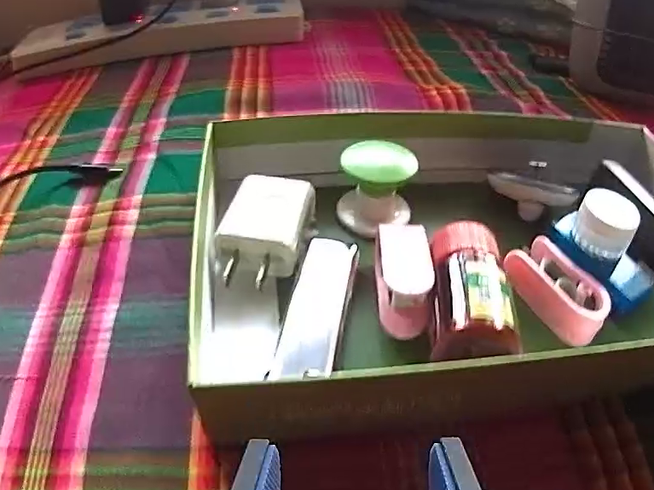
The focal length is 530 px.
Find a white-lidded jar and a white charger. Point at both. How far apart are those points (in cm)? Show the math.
White-lidded jar: at (604, 220), depth ≈ 19.8 cm
White charger: at (265, 220), depth ≈ 20.3 cm
Gap in the image plane ≈ 13.9 cm
Depth gap = 20.3 - 19.8 = 0.5 cm
Distance = √(gap in the image plane² + depth gap²) = √(13.9² + 0.5²) = 13.9 cm
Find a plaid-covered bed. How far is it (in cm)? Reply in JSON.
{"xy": [9, 336], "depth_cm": 18.7}
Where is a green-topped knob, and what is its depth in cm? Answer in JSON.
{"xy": [376, 164], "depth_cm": 21.5}
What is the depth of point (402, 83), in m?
0.340
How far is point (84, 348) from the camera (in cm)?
18.6
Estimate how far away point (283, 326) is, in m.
0.185
